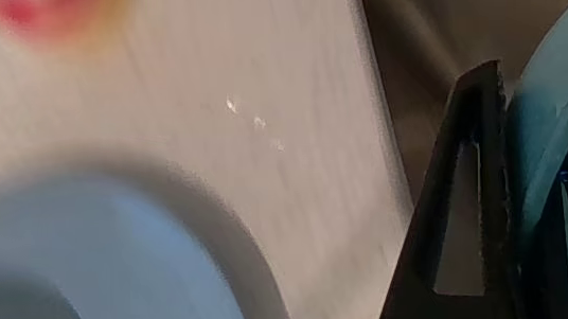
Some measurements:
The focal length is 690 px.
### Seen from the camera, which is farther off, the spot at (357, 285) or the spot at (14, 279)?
That would be the spot at (14, 279).

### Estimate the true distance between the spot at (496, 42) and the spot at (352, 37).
Roughly 6 cm in a straight line.

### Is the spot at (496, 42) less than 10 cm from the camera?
Nope

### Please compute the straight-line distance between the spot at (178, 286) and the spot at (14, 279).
Approximately 8 cm.

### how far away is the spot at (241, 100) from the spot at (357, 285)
Roughly 10 cm in a straight line.

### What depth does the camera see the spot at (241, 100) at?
About 31 cm.

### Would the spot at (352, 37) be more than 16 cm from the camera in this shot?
Yep

